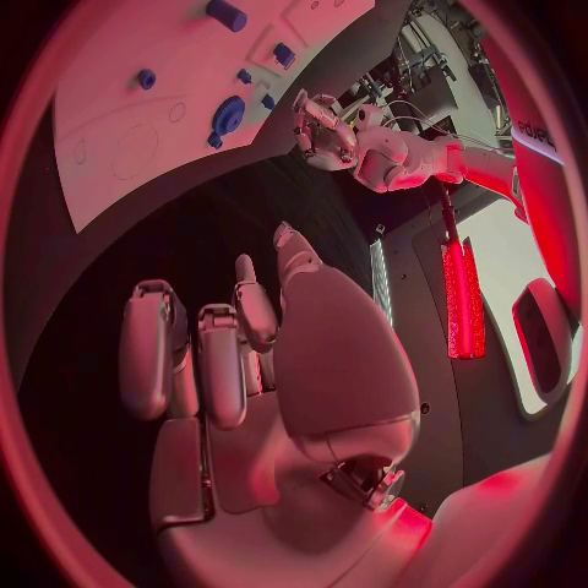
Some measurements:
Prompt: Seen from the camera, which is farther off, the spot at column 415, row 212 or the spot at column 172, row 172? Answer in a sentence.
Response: When the spot at column 415, row 212 and the spot at column 172, row 172 are compared by camera distance, the farther is the spot at column 415, row 212.

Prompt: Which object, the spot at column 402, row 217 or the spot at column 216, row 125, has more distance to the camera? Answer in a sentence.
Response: Of the spot at column 402, row 217 and the spot at column 216, row 125, the more distant from the viewpoint is the spot at column 402, row 217.

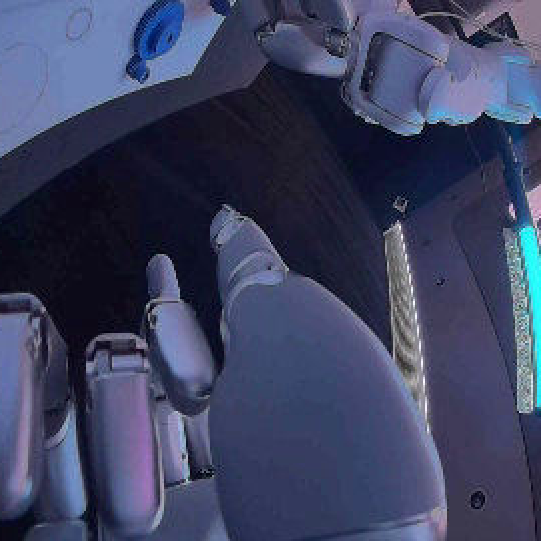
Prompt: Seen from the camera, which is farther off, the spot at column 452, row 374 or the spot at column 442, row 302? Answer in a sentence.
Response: When the spot at column 452, row 374 and the spot at column 442, row 302 are compared by camera distance, the farther is the spot at column 442, row 302.

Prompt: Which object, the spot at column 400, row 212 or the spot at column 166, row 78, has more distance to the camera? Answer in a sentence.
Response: Of the spot at column 400, row 212 and the spot at column 166, row 78, the more distant from the viewpoint is the spot at column 400, row 212.

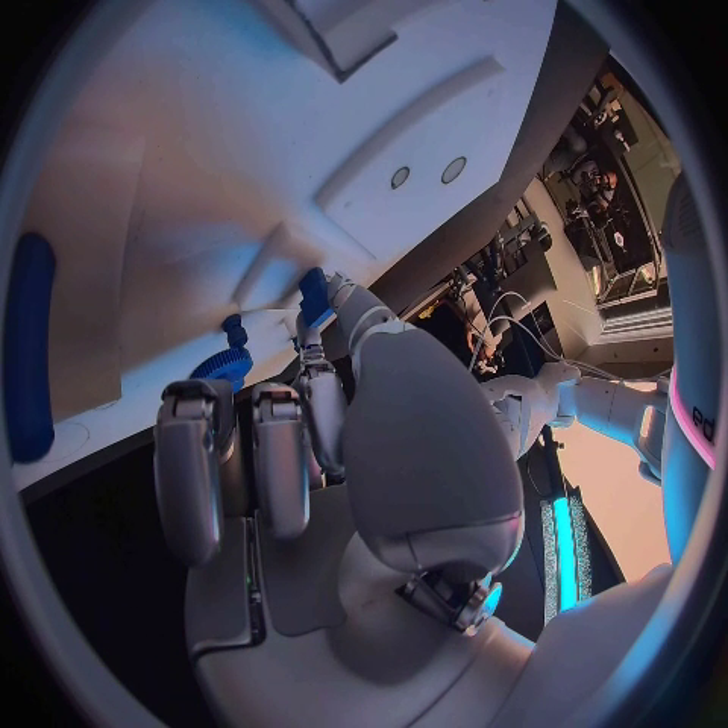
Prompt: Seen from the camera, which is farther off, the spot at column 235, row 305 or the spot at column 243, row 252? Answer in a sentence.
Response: When the spot at column 235, row 305 and the spot at column 243, row 252 are compared by camera distance, the farther is the spot at column 235, row 305.

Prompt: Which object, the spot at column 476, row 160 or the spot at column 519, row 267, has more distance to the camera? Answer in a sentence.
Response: Of the spot at column 476, row 160 and the spot at column 519, row 267, the more distant from the viewpoint is the spot at column 519, row 267.

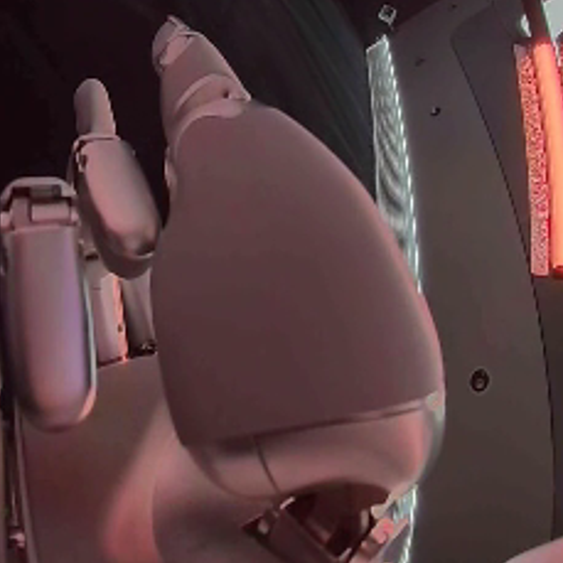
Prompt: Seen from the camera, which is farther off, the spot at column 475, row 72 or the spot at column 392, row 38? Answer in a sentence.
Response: When the spot at column 475, row 72 and the spot at column 392, row 38 are compared by camera distance, the farther is the spot at column 392, row 38.

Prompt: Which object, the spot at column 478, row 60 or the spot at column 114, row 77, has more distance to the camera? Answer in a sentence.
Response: Of the spot at column 478, row 60 and the spot at column 114, row 77, the more distant from the viewpoint is the spot at column 478, row 60.

